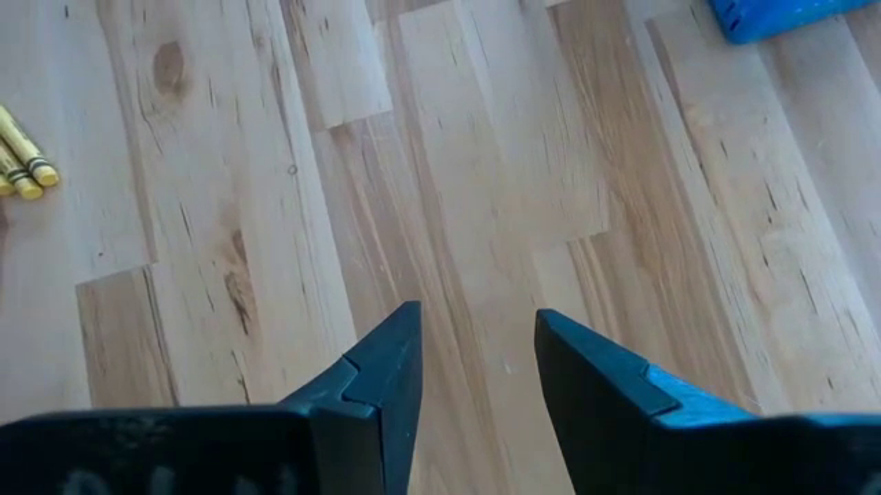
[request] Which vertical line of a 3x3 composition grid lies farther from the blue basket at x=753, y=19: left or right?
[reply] Left.
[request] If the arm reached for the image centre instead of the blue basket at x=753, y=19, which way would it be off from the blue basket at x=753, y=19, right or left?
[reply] Left.
